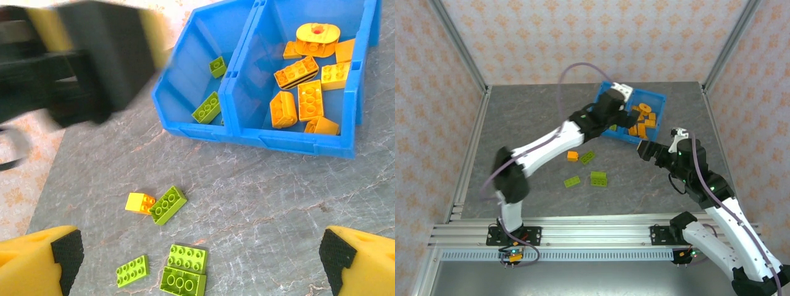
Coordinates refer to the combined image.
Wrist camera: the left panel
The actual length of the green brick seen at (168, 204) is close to 6.8 cm.
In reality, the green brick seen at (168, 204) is 4.0 cm wide.
